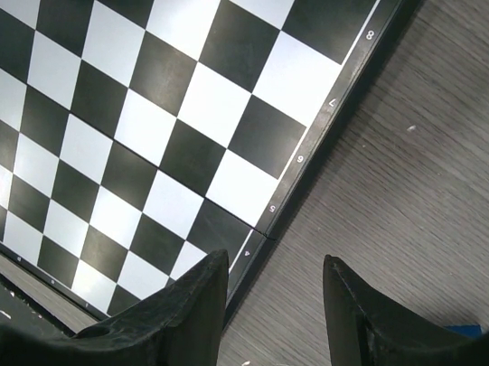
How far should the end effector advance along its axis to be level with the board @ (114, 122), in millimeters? 99 mm.
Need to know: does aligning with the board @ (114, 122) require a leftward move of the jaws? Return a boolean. True
